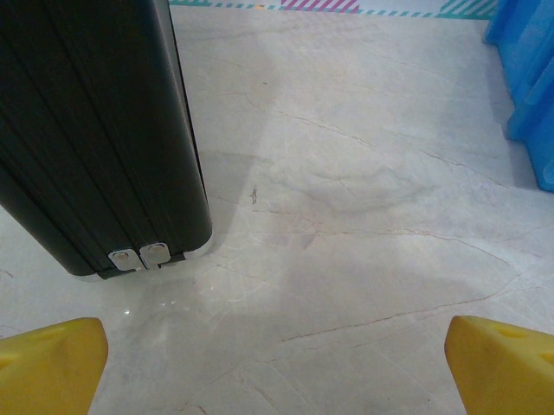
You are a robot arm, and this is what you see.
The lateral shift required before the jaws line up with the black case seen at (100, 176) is 2.1 in to the left.
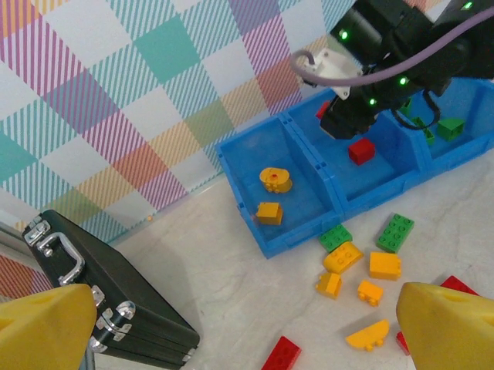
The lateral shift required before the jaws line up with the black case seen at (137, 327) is 5.1 in to the left.
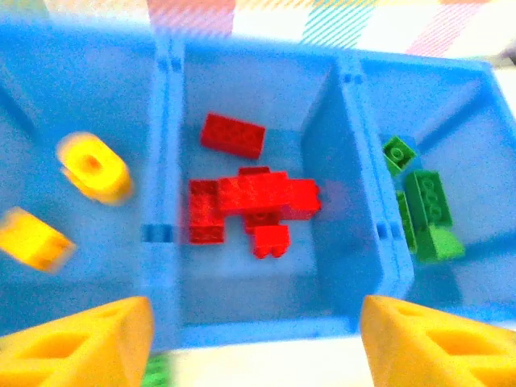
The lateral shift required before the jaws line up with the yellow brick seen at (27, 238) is 7.0 in to the left.
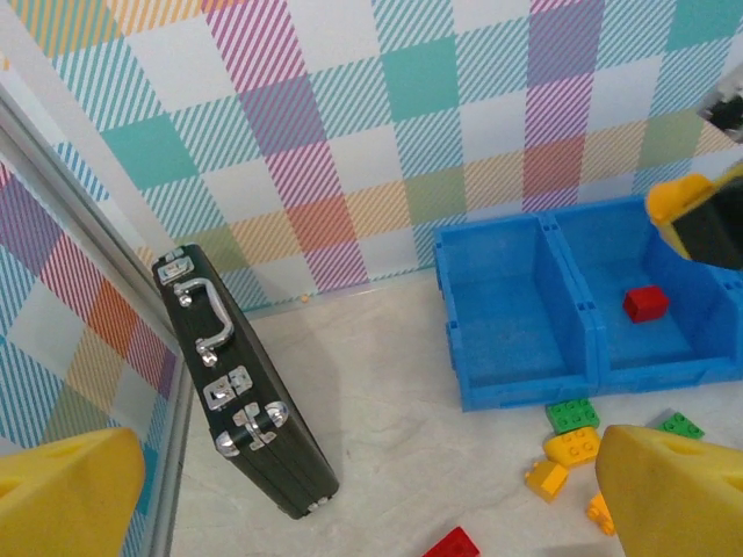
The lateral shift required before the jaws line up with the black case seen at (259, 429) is 3.4 in to the left.
